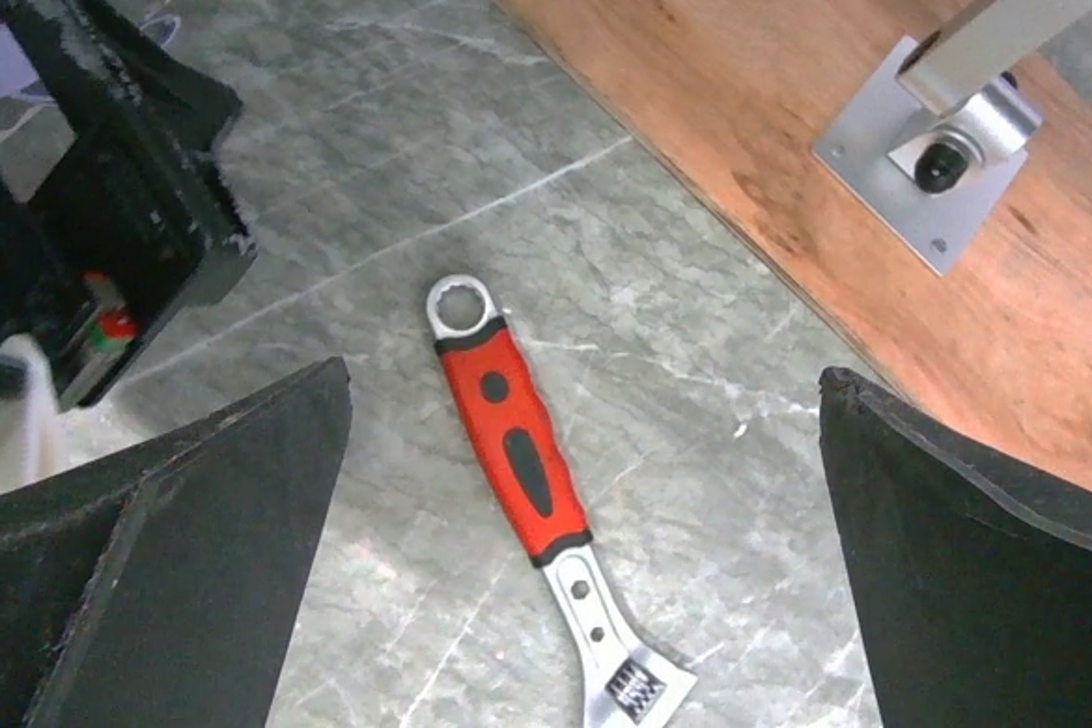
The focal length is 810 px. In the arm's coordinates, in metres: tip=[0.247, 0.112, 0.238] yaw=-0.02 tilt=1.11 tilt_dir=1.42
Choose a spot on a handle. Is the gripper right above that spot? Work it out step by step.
Handle: pixel (499, 402)
Where the gripper would land: (477, 424)
Error right in the picture: about 0.009 m
Error up in the picture: about 0.009 m
Picture right, in the arm's axes = (cos(yaw), sin(yaw)) = (cos(-0.02), sin(-0.02)) = (1.000, -0.020)
Picture up, in the arm's axes = (-sin(yaw), cos(yaw)) = (0.020, 1.000)
Move = error right * picture right + error up * picture up = 0.009 * (1.000, -0.020) + 0.009 * (0.020, 1.000) = (0.009, 0.009) m
Target = tip + move = (0.247, 0.112) + (0.009, 0.009) = (0.256, 0.121) m
Length of the move = sqrt(0.009^2 + 0.009^2) = 0.013 m
Lined up (within 0.02 m)? 0.013 < 0.02, so yes
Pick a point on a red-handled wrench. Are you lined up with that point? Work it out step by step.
Red-handled wrench: pixel (637, 686)
Where the gripper would land: (477, 424)
Error right in the picture: about 0.073 m
Error up in the picture: about -0.114 m
Picture right, in the arm's axes = (cos(yaw), sin(yaw)) = (cos(-0.02), sin(-0.02)) = (1.000, -0.020)
Picture up, in the arm's axes = (-sin(yaw), cos(yaw)) = (0.020, 1.000)
Move = error right * picture right + error up * picture up = 0.073 * (1.000, -0.020) + (-0.114) * (0.020, 1.000) = (0.071, -0.115) m
Target = tip + move = (0.247, 0.112) + (0.071, -0.115) = (0.318, -0.003) m
Length of the move = sqrt(0.071^2 + (-0.115)^2) = 0.135 m
Lined up (within 0.02 m)? 0.135 >= 0.02, so no
